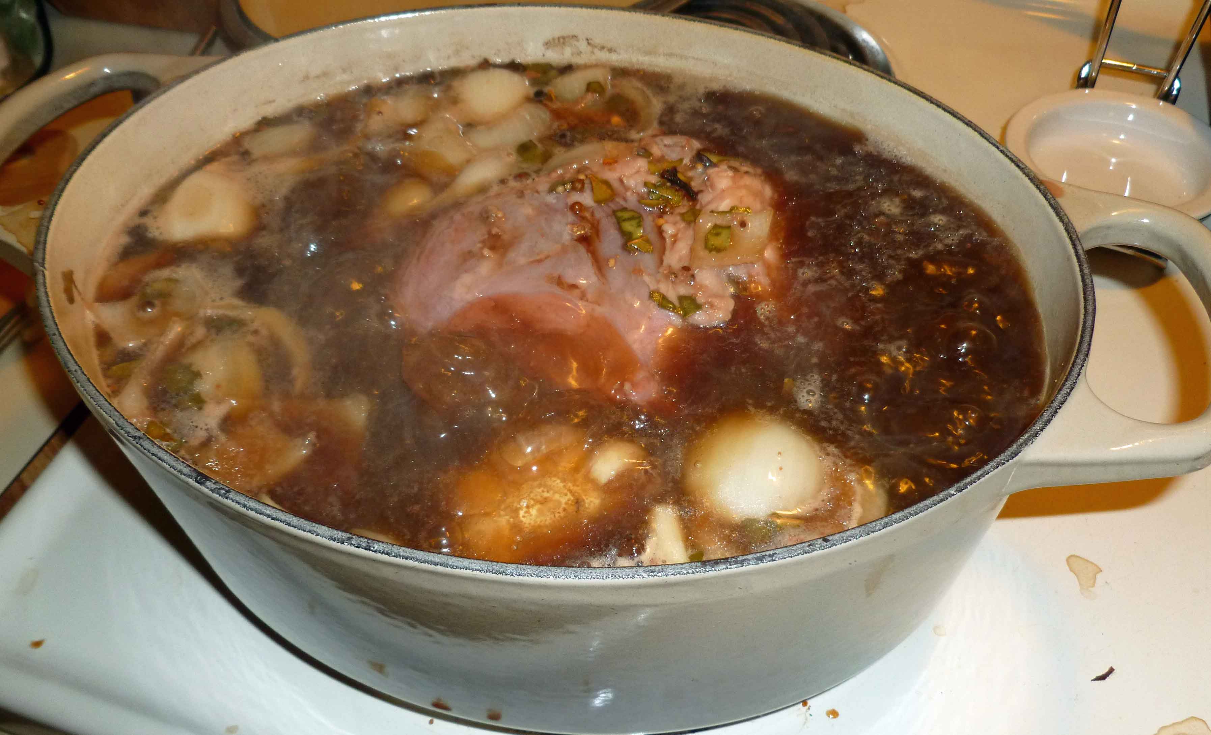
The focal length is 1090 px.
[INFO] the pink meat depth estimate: 327mm.
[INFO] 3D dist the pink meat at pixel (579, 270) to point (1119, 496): 192mm.
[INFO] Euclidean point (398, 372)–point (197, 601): 96mm.
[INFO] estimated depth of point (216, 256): 343mm.
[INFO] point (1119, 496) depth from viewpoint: 357mm.
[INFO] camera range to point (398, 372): 311mm.
